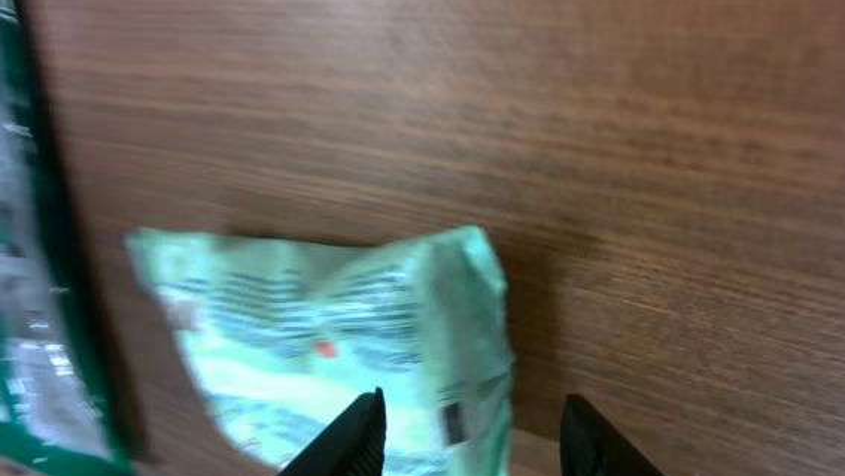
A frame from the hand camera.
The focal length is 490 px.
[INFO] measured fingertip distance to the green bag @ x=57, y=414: 25 centimeters
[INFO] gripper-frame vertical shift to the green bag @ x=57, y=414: down: 10 centimeters
